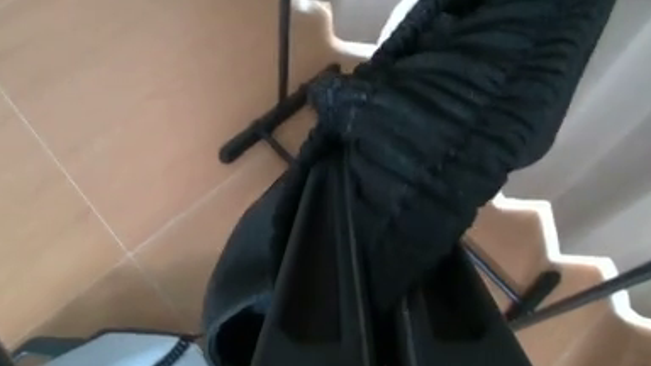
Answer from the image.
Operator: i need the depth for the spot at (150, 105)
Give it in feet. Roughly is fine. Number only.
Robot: 5
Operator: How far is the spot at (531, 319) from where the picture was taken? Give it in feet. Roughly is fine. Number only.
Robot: 3
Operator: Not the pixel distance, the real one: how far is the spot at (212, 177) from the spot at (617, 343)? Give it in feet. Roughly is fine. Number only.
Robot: 3
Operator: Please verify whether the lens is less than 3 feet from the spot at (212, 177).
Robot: Nope.
